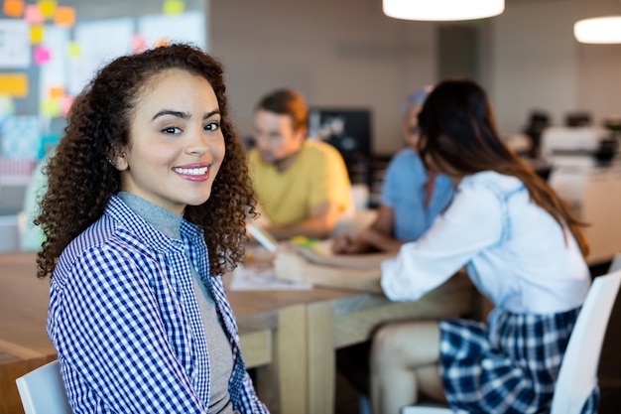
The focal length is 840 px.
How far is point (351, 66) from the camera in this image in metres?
8.20

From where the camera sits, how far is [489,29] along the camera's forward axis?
33.3 ft

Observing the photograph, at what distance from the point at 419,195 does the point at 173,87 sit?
1.91 m

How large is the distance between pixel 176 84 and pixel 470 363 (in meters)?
1.21

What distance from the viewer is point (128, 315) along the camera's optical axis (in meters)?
1.21

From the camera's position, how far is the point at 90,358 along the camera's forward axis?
1212 millimetres

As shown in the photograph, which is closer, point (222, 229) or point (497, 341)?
point (222, 229)

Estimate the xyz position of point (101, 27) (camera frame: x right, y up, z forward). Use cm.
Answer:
(-127, 109, 511)

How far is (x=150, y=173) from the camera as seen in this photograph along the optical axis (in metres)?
1.37

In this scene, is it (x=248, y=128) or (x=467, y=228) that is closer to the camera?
(x=467, y=228)

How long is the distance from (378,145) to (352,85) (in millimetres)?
770

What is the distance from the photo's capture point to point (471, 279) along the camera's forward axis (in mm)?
2340

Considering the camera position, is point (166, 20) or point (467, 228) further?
point (166, 20)

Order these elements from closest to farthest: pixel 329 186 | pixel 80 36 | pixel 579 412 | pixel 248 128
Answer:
pixel 579 412
pixel 329 186
pixel 80 36
pixel 248 128

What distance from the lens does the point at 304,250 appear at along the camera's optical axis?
265 centimetres

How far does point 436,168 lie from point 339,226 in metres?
1.26

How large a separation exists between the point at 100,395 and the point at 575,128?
20.6ft

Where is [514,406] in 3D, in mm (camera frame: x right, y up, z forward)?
(516, -504, 2119)

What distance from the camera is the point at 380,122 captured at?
28.4ft

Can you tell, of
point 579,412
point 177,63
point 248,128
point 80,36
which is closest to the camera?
point 177,63

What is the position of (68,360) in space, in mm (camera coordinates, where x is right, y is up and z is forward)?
(-357, -227, 1238)

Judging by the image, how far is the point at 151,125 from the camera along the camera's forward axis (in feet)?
4.43

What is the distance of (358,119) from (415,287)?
5153 millimetres
